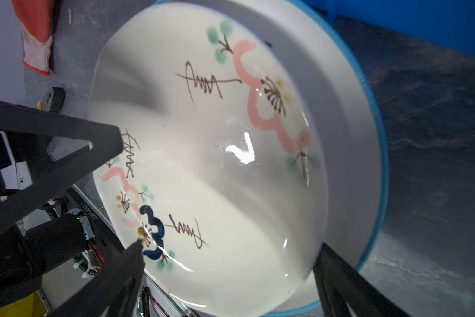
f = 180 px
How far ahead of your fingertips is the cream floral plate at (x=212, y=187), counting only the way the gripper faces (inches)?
Looks like 1.8 inches.
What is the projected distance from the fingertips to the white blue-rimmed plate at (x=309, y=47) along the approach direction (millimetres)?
That'd be 25 millimetres.
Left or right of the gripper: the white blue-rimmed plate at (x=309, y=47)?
right
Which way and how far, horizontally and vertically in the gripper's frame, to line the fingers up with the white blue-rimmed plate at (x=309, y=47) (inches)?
Shift 1.4 inches to the right and 3.5 inches up.
